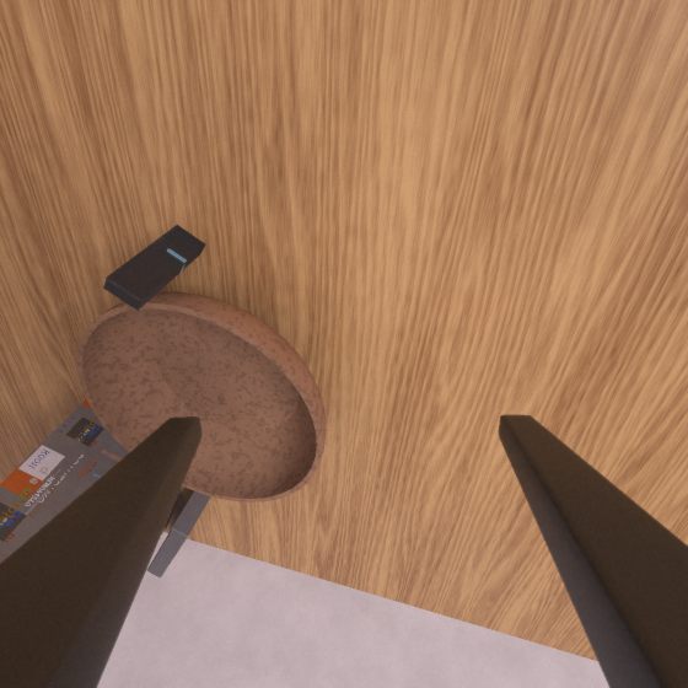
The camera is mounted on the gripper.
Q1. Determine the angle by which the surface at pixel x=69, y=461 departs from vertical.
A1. 0 deg.

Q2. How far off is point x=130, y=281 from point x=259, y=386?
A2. 0.10 metres.

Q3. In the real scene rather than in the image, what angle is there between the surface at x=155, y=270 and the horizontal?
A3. 90 deg.

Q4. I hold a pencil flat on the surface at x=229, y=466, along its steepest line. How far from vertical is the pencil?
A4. 32 deg.

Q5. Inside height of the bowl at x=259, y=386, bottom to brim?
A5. 0.03 metres.

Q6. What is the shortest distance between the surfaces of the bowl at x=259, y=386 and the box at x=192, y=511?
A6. 0.05 metres.

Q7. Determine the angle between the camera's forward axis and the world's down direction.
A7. 39 deg.

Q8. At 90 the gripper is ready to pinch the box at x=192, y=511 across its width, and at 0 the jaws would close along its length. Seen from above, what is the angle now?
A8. 61 deg.

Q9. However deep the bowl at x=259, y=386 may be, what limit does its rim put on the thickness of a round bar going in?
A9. 0.12 metres.

